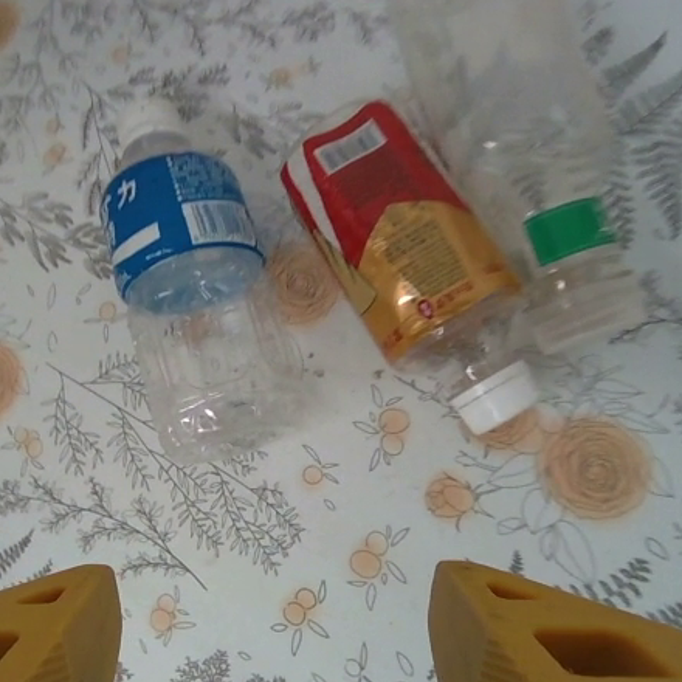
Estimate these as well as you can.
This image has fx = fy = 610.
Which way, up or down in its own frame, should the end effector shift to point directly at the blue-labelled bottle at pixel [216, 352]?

down

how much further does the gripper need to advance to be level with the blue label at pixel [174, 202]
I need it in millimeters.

around 174mm

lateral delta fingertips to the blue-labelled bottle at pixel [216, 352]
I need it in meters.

left by 0.026m

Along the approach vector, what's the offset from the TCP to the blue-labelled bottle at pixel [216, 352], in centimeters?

around 18.8cm

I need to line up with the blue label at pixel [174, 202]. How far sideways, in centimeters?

left by 3.8cm

